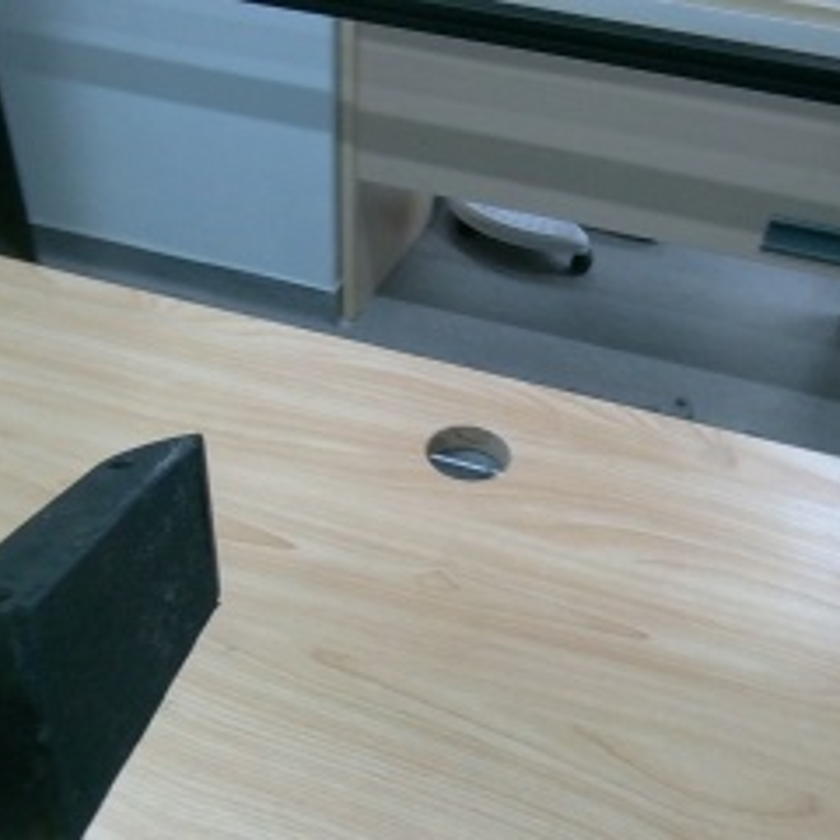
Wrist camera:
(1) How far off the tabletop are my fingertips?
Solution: 21.3 cm
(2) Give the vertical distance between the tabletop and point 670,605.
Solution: 0.0 cm
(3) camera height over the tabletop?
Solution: 28.7 cm
